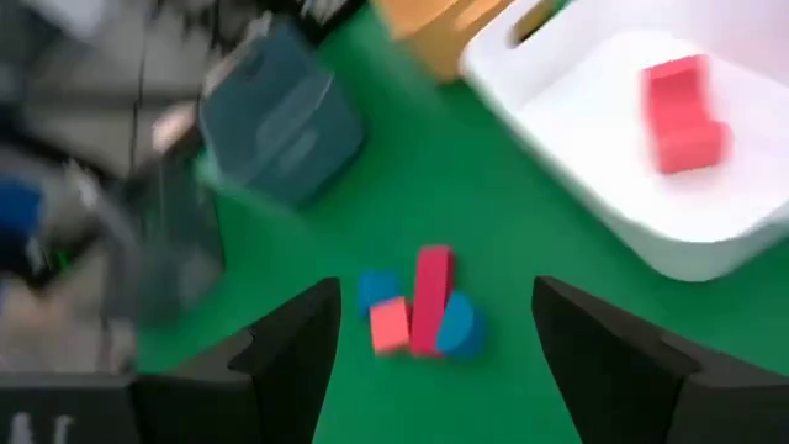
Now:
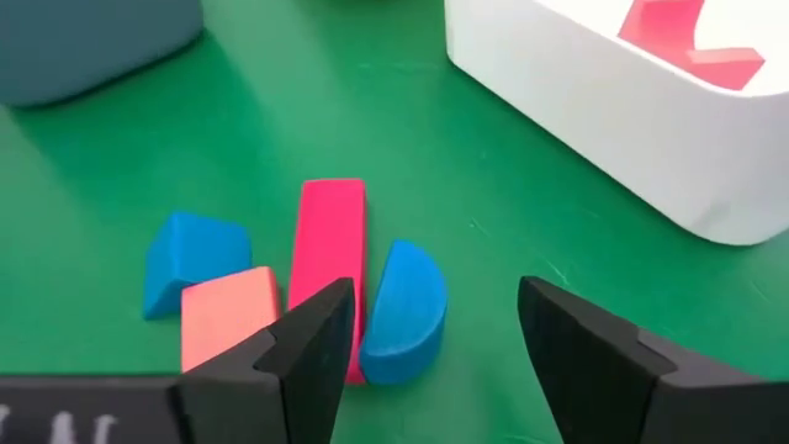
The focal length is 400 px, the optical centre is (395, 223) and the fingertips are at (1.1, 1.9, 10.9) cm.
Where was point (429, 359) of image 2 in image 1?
[478, 347]
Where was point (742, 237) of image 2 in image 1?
[691, 277]
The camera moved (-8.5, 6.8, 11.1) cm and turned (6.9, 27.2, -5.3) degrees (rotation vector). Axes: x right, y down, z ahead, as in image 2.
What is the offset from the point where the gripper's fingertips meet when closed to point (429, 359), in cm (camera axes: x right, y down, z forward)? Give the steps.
In image 1: (478, 347)
Lens distortion: small
With the camera's turn undone = (478, 347) rotated by (-6.9, -27.2, 5.3) degrees = (268, 405)
Disparity in x = 268 - 429 = -161 px
Pixels from centre = 268 - 395 = -127 px
Depth = (focal length * move right - pixels from centre * move ahead) / disparity = (400 * (-8.5) - (-127) * 11.1) / (-161) = (-3400 - (-1409.7)) / (-161) = -1990.3 / (-161) = 12.4 cm
Right of the camera = (x - centre x) * depth / focal length = (429 - 395) * 12.4 / 400 = 1.1 cm
Down from the camera = (y - centre y) * depth / focal length = (359 - 223) * 12.4 / 400 = 4.2 cm
From the fingertips = (right, down, depth) - fingertips = (1.1, 4.2, 12.4) - (1.1, 1.9, 10.9) = (0.0, 2.3, 1.5) cm
Would closing now pinch that exact spot? no
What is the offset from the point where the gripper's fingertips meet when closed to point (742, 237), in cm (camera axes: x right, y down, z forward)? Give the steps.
In image 1: (691, 277)
Lens distortion: small
With the camera's turn undone = (691, 277) rotated by (-6.9, -27.2, 5.3) degrees = (457, 328)
Disparity in x = 457 - 742 = -285 px
Pixels from centre = 457 - 395 = 62 px
Depth = (focal length * move right - pixels from centre * move ahead) / disparity = (400 * (-8.5) - 62 * 11.1) / (-285) = (-3400 - 688.2) / (-285) = -4088.2 / (-285) = 14.3 cm
Right of the camera ~ 12.6 cm
Down from the camera ~ 0.5 cm
From the fingertips = (right, down, depth) - fingertips = (12.6, 0.5, 14.3) - (1.1, 1.9, 10.9) = (11.5, -1.4, 3.4) cm
Would closing now pinch that exact spot? no
